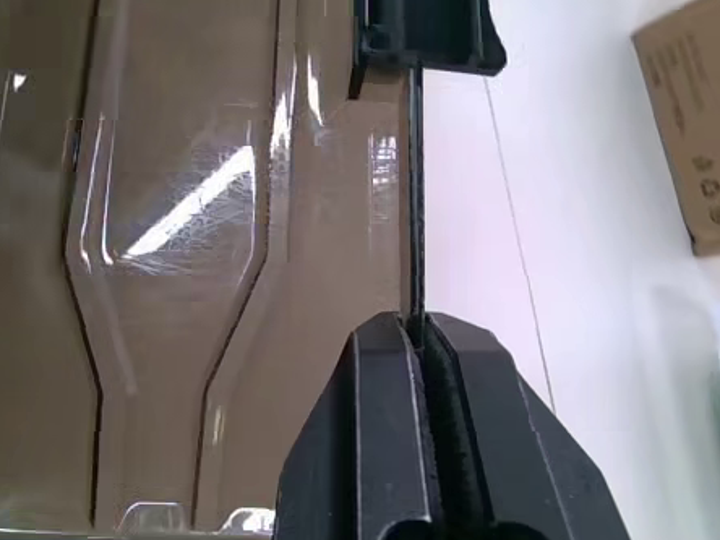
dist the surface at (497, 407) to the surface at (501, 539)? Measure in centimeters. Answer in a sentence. Going straight from the surface at (497, 407) to the surface at (501, 539) covers 1.5 centimeters.
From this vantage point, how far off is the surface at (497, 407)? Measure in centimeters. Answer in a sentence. The surface at (497, 407) sits 6.9 centimeters from the camera.
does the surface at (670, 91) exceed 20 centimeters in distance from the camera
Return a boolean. true
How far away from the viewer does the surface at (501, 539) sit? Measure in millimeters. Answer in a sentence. The estimated depth of the surface at (501, 539) from the camera is 57 millimeters.
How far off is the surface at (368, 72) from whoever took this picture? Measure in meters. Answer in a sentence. Along the camera's viewing axis, the surface at (368, 72) is 0.124 meters out.
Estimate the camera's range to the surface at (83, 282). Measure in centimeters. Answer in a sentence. Along the camera's viewing axis, the surface at (83, 282) is 11.6 centimeters out.
